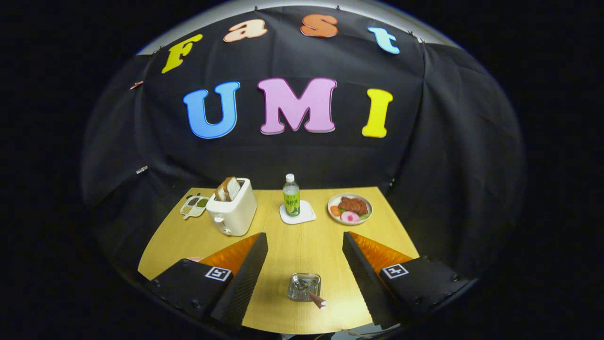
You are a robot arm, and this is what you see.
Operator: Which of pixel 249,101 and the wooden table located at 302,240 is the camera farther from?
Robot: Pixel 249,101.
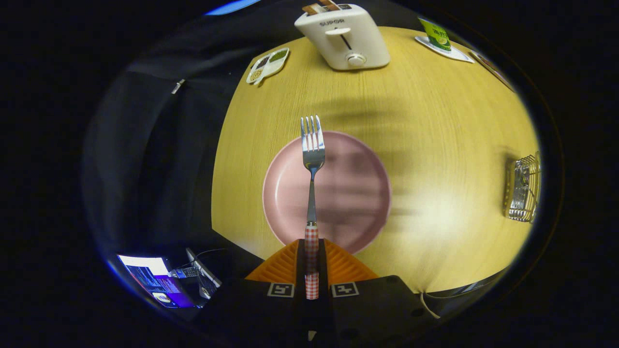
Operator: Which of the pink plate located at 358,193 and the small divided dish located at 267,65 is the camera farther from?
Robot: The small divided dish.
